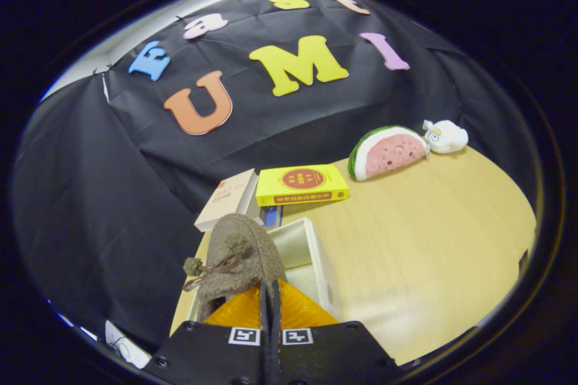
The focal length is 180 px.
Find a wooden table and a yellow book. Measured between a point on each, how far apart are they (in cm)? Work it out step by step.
Wooden table: pixel (417, 249), depth ~ 26.6 cm
Yellow book: pixel (301, 184), depth ~ 51.6 cm
Difference in the image plane ~ 27.2 cm
Depth difference = 51.6 - 26.6 = 25.0 cm
Total distance = sqrt(difference in the image plane**2 + depth difference**2) = sqrt(27.2**2 + 25.0**2) = 36.9 cm
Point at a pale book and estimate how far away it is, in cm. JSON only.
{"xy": [226, 199], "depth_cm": 58.6}
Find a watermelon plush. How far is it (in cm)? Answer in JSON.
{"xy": [389, 152], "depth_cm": 44.7}
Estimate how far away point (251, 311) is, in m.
0.095
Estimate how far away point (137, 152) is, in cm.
68.7
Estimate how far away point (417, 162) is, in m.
0.483
